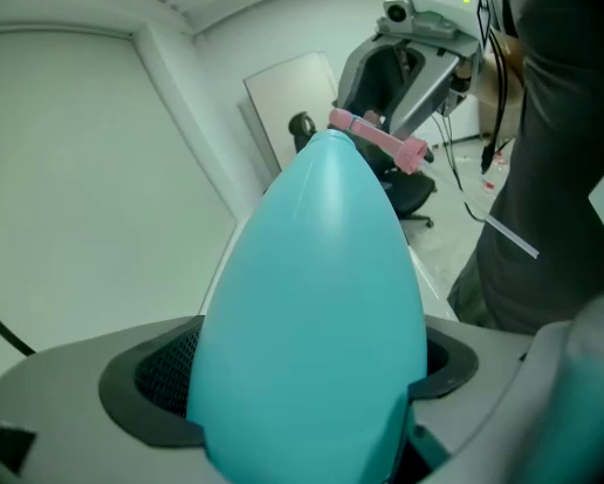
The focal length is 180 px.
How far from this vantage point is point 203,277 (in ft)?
4.18

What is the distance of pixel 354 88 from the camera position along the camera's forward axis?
0.429ft

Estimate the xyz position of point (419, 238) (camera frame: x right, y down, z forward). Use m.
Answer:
(1.044, -0.018, 1.425)

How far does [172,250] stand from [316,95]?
2.10 metres

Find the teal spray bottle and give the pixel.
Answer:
(314,279)

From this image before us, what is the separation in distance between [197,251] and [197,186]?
0.60 meters

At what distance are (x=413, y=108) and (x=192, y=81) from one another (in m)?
2.23

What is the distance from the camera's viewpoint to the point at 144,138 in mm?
893

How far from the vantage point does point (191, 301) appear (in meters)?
1.11

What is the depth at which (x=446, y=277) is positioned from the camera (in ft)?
3.71

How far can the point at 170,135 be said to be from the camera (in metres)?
1.15

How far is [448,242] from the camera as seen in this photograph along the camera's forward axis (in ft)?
4.23

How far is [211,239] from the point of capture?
4.845 ft

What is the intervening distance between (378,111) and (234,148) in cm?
218.9

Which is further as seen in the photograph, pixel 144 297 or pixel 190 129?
pixel 190 129

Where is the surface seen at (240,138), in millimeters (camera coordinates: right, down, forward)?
(-830, -1390, 2089)

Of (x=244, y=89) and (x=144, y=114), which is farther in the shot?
(x=244, y=89)

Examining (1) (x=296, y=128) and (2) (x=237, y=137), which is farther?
(2) (x=237, y=137)
